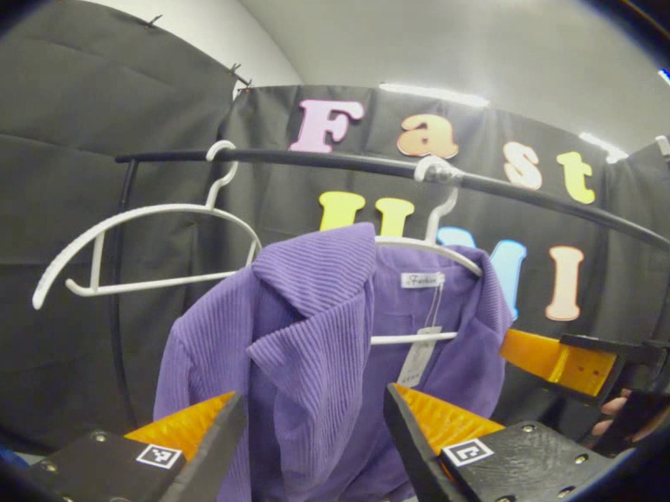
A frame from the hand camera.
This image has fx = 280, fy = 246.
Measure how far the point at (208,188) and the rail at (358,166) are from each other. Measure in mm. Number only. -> 1031
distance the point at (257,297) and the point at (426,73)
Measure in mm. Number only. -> 3151
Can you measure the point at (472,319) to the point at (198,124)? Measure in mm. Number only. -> 1299
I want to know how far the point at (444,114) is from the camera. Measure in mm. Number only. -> 999
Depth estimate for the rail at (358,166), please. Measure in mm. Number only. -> 289
